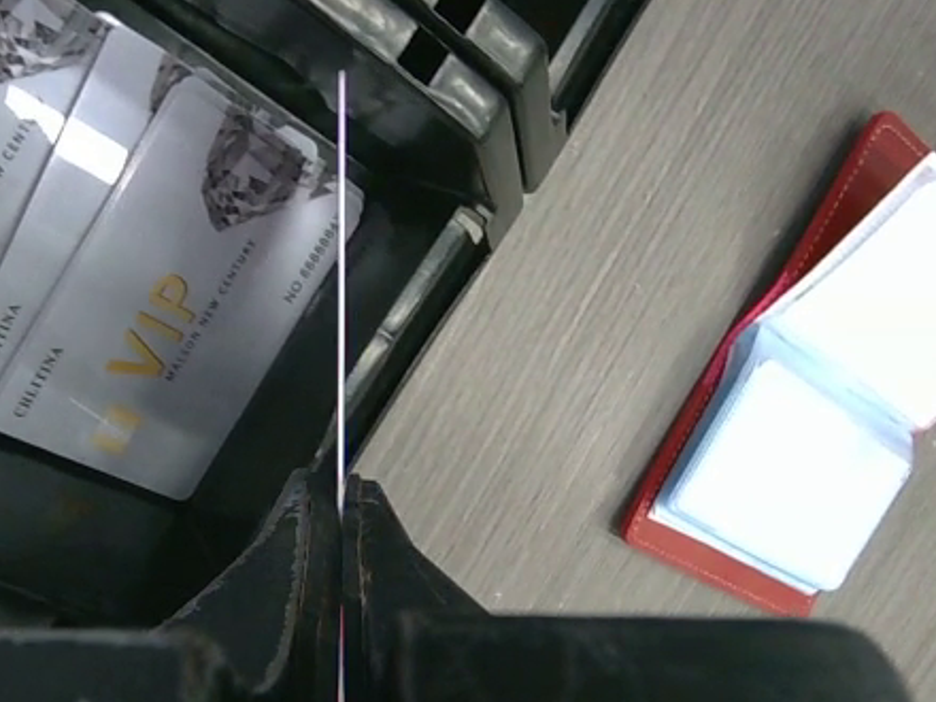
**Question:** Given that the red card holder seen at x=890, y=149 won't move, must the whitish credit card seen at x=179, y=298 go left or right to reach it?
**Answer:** right

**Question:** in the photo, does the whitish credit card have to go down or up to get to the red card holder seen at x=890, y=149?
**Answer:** up

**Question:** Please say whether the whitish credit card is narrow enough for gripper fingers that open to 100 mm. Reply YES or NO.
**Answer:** YES.

